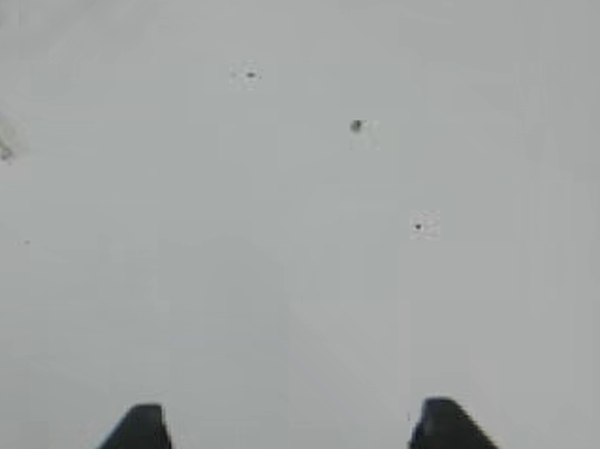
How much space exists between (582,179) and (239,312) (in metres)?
0.174

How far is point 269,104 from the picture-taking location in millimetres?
452

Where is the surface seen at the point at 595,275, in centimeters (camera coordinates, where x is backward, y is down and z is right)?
(-42.5, 2.3, 13.5)

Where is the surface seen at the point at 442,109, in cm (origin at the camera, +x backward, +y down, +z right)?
(-45.2, -5.6, 7.0)

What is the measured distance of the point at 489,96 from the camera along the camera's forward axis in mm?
454

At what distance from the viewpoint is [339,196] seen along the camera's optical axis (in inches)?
17.20

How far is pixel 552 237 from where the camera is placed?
43.1cm

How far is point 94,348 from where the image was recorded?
41.2 centimetres

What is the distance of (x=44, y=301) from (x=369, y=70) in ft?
0.628

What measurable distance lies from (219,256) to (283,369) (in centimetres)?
6.0

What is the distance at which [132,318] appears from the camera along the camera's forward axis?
417 mm

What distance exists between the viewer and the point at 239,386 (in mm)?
407

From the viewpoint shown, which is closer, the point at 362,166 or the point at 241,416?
the point at 241,416

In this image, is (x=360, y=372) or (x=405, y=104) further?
(x=405, y=104)

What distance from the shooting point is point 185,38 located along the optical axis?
462 mm

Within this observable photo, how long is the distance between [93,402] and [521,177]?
0.734 ft

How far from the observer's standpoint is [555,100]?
1.489 ft

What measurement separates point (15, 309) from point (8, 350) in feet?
0.062

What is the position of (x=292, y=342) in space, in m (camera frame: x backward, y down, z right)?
(-0.414, 0.053, -0.003)

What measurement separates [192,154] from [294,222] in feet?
0.196
